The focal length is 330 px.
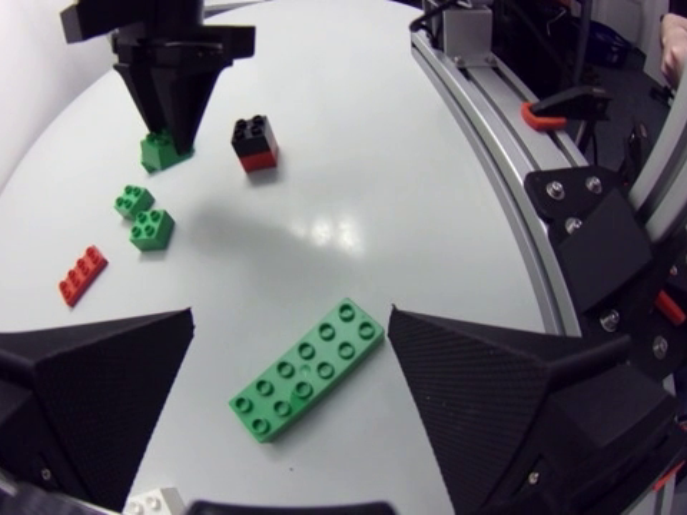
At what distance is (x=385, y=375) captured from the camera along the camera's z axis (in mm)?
185

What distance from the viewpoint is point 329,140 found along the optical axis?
0.294 metres

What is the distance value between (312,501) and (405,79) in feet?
1.329

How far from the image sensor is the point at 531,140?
8.36 inches

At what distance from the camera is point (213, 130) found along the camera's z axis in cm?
33.4

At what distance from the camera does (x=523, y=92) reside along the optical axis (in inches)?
9.65

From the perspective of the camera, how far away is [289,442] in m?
0.168

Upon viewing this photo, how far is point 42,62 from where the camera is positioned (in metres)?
0.490

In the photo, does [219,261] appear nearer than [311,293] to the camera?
No

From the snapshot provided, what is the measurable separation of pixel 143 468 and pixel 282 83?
0.432 metres

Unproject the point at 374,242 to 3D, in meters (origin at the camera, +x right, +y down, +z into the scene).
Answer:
(0.022, -0.011, 0.232)

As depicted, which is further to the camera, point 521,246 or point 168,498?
point 521,246

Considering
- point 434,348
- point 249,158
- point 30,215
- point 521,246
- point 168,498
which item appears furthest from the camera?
point 30,215

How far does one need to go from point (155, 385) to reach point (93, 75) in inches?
47.33

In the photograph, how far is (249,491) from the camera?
0.502 feet

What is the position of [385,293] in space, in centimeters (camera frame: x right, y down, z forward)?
(2.8, 2.4, 21.1)

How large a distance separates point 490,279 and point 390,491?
0.146 meters

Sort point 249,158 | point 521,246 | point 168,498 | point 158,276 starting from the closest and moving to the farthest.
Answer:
point 168,498, point 521,246, point 158,276, point 249,158

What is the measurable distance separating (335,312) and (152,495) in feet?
0.545

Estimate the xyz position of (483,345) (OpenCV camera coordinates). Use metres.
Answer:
(0.033, 0.021, 0.070)

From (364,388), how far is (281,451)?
6.2 cm

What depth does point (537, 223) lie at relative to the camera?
18.1 centimetres
